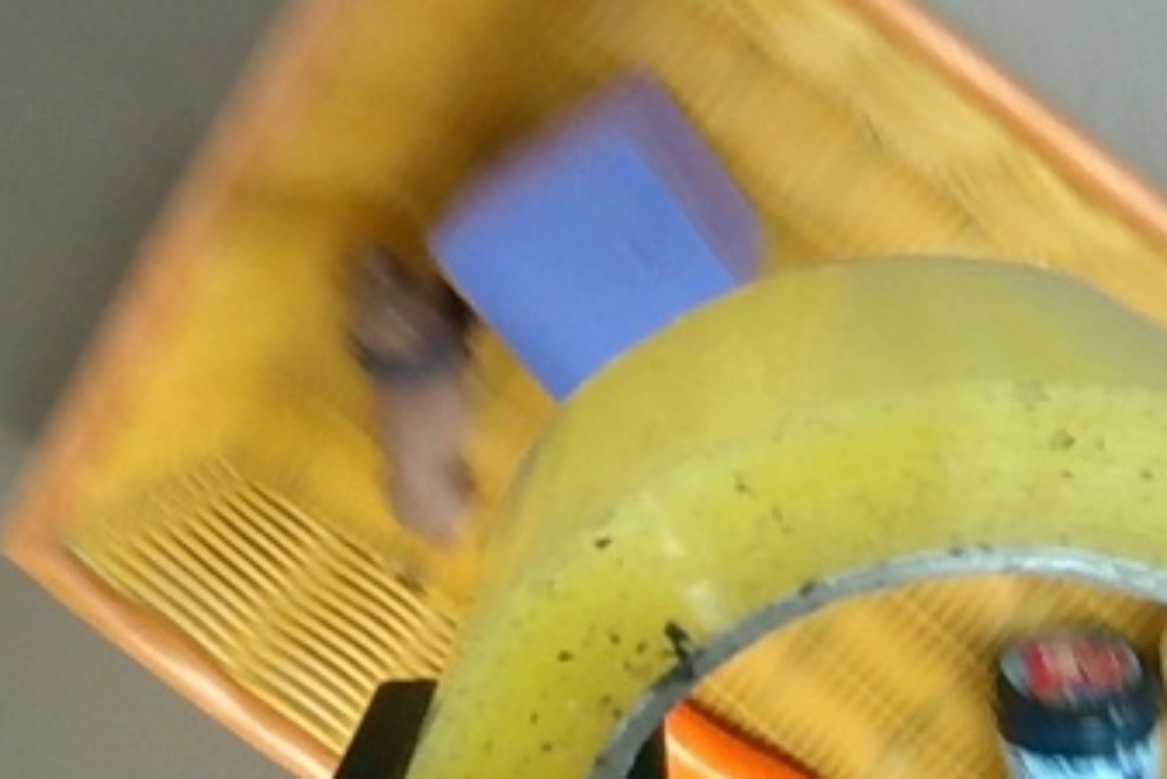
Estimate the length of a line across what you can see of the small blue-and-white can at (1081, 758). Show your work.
True size ≈ 4.5 cm
Opposite edges: (1009, 770), (1162, 745)
Size in pixels = √((1162 - 1009)² + (770 - 745)²) = 155 px
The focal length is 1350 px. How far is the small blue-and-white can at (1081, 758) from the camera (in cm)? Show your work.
Distance = focal length × true size / size in pixels = 1350 × 4.5 / 155 = 39.2 cm
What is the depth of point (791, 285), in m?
0.145
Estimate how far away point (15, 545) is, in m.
0.386
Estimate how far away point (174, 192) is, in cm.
42.5
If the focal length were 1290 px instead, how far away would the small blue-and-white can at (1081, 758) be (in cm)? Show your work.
Distance = focal length × true size / size in pixels = 1290 × 4.5 / 155 = 37.5 cm
